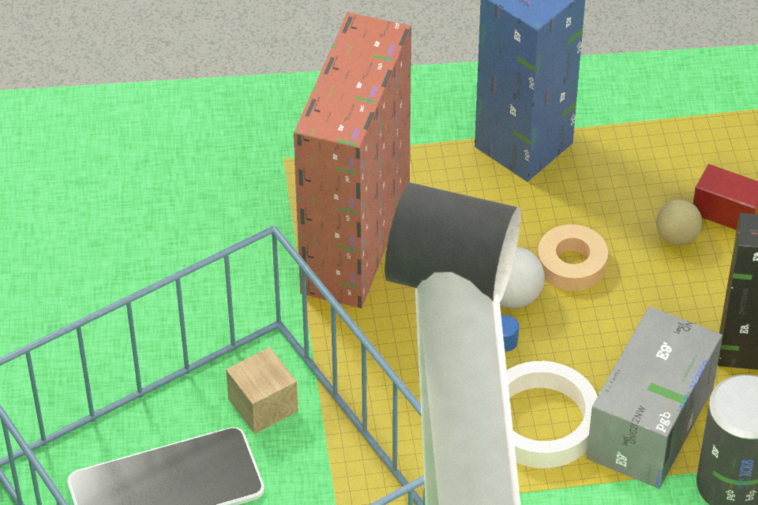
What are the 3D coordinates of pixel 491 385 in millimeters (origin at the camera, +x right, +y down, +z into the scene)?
(67, 80, 1485)

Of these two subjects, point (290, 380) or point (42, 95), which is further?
point (42, 95)

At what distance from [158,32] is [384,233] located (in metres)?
1.267

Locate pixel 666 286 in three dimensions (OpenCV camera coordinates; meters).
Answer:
(0.267, 0.031, 2.306)

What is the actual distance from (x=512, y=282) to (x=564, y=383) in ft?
0.348

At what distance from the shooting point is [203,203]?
7.785 feet

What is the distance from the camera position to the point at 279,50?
348.1 cm

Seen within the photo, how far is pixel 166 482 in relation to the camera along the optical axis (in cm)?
215.7

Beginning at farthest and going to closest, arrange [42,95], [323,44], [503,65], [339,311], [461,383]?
[323,44], [42,95], [503,65], [339,311], [461,383]

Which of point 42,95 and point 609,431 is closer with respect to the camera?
point 609,431

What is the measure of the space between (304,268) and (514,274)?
217 mm

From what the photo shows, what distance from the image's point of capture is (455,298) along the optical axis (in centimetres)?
149.0

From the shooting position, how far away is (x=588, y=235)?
91.35 inches

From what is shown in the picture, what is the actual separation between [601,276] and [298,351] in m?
0.293

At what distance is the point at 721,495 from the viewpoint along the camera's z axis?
6.968 feet

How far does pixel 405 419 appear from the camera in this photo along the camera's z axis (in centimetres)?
220.9

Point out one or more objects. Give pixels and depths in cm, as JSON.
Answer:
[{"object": "box", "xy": [354, 155], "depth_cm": 212.8}, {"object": "ball", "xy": [679, 222], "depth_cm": 230.6}]

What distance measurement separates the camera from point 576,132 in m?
2.429
